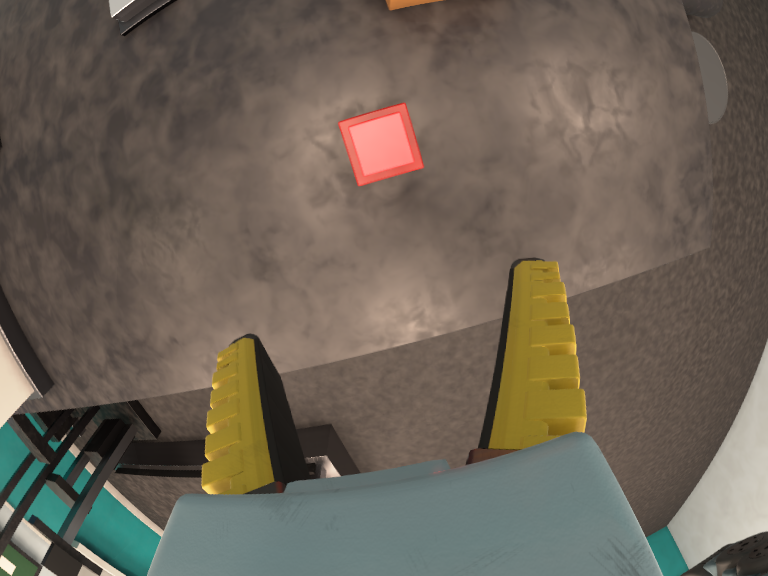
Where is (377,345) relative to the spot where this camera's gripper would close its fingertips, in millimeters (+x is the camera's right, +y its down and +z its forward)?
(-9, 56, 286)

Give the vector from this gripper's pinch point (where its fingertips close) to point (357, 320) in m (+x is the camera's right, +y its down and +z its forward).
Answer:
(-0.033, 0.023, 0.271)

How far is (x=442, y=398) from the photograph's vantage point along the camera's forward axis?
1.604 meters

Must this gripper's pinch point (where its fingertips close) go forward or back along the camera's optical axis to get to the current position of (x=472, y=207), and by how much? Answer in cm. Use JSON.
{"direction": "forward", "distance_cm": 21.6}

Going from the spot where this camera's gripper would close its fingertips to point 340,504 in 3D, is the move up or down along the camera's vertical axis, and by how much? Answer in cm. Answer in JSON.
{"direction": "down", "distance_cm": 1.7}

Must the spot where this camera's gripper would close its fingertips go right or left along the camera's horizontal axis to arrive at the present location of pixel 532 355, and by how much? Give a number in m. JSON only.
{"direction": "right", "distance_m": 0.035}

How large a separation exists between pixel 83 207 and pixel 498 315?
59.2 cm

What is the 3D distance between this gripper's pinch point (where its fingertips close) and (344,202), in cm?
24.2

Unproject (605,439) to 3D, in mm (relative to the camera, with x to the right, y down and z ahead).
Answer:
(1535, 1050, 1843)

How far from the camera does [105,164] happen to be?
317 mm

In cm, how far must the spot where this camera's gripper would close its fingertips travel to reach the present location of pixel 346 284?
25.6

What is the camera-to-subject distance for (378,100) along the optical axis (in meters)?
0.308

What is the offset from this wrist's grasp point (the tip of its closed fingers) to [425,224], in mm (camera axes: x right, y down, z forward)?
(44, -86, 224)

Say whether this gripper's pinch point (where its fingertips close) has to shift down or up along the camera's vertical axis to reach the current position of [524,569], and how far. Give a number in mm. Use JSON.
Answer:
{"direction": "down", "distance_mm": 17}

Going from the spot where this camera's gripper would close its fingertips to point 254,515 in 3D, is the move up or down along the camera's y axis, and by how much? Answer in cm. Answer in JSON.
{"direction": "down", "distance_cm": 2.1}

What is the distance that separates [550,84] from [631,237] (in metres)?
0.227

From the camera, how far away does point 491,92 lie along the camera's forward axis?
0.303 meters

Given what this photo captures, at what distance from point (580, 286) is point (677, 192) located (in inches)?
8.31

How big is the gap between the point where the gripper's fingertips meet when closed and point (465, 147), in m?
0.264

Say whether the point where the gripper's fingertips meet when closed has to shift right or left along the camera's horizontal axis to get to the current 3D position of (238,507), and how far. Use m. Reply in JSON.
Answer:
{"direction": "left", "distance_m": 0.026}
